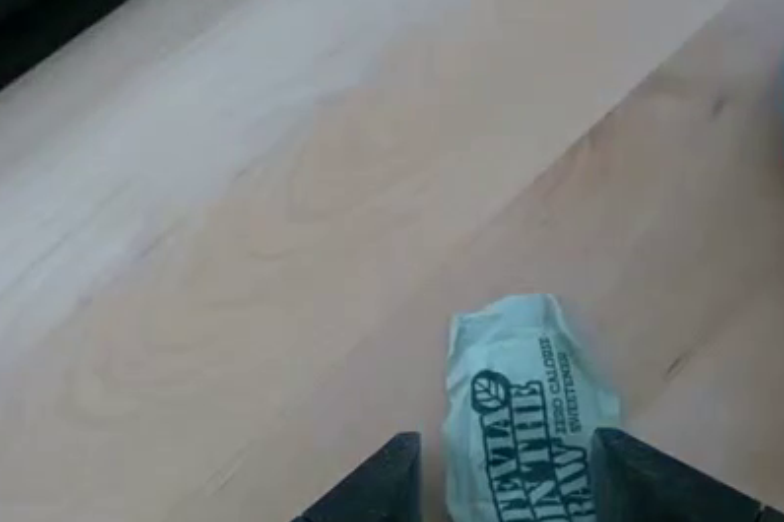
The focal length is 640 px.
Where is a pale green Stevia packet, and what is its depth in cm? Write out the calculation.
Position in the image: (528, 400)
Endpoints: (447, 465), (587, 460)
Size in the image = sqrt((587 - 447)^2 + (465 - 460)^2) = 140 px
Real size: about 2.1 cm
Distance from the camera = focal length * real size / size in the image = 640 * 2.1 / 140 = 9.6 cm
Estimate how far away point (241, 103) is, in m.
0.13
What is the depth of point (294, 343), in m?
0.11
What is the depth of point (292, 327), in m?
0.11
